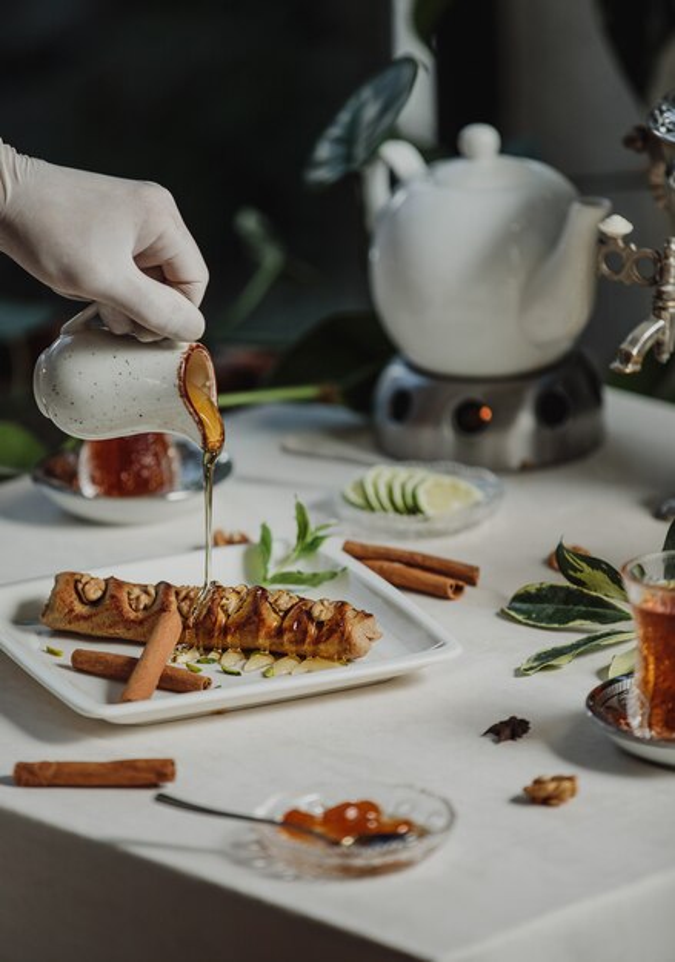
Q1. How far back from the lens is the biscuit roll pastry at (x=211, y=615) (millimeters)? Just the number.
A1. 1358

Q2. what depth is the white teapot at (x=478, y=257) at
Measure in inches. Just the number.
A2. 64.5

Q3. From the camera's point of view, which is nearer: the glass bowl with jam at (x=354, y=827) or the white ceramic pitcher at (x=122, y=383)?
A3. glass bowl with jam

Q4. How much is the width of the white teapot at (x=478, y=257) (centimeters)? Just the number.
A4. 18.2

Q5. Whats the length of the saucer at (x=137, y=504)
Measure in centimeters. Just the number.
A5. 11.3

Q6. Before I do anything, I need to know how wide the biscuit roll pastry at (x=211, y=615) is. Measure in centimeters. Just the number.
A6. 3.5

